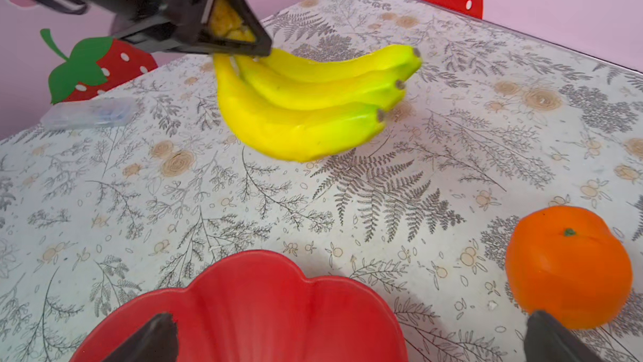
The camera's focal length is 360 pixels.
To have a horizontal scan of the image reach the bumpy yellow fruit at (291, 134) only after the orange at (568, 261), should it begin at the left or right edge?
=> right
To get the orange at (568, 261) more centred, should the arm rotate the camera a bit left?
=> no
